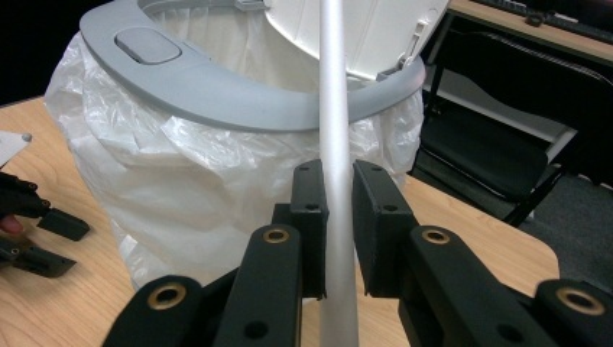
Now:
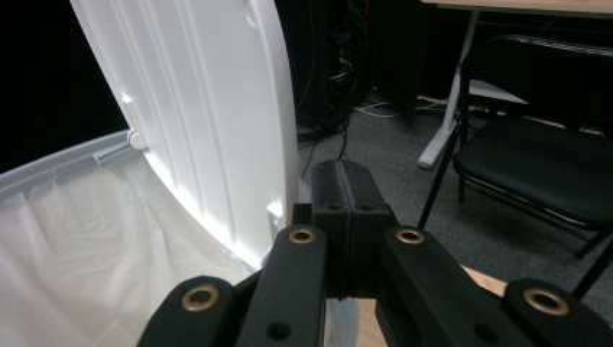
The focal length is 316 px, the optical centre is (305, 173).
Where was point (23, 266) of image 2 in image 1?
hidden
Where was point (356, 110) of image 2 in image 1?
hidden
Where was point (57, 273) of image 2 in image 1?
hidden
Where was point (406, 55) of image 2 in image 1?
hidden
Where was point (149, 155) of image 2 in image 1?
[270, 14]
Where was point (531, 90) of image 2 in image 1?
[490, 82]
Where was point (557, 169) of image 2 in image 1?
[493, 155]
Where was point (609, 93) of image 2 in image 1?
[543, 92]
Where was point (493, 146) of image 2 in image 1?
[448, 130]
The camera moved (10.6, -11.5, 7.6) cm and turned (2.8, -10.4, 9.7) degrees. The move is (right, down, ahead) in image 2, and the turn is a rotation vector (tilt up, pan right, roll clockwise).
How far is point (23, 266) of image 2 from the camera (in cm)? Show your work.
Same point in image 1: hidden, so can't triangulate
Estimated depth ≈ 20.2 cm
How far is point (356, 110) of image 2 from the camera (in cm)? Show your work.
Same point in image 1: hidden, so can't triangulate
Estimated depth ≈ 202.4 cm
